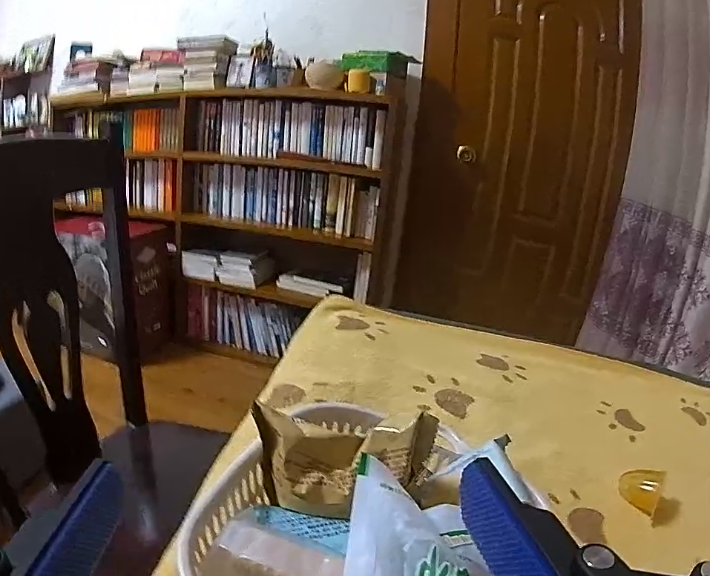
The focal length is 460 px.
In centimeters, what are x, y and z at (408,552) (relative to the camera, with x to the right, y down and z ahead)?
(2.2, 9.3, 14.3)

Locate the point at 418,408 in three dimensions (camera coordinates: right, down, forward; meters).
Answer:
(0.058, 0.105, 0.394)

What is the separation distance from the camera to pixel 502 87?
5.088 feet

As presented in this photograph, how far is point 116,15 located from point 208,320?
1.67 metres

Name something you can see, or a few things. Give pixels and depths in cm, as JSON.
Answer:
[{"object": "jelly cup", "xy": [642, 491], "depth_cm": 30.4}, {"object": "bookshelf", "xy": [263, 204], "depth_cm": 172.8}, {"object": "brown door", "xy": [530, 115], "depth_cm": 155.8}, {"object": "pink bar", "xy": [286, 560], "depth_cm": 14.9}, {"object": "white plastic basket", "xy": [219, 515], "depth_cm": 17.6}, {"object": "dark wooden chair", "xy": [26, 315], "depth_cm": 50.4}]

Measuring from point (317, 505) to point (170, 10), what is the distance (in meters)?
2.26

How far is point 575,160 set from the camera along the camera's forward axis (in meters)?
1.56

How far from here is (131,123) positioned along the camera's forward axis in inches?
70.01

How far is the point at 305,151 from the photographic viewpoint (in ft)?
5.35

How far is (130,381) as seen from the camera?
737mm

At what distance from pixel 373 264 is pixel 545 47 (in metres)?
1.10

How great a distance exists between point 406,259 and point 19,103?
2.27m

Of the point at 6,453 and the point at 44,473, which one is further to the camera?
the point at 44,473

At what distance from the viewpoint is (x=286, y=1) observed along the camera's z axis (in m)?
1.63

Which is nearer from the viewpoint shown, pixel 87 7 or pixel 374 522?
pixel 374 522

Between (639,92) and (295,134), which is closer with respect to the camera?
(639,92)

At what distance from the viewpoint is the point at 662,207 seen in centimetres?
119.1

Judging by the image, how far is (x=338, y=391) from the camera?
381 millimetres
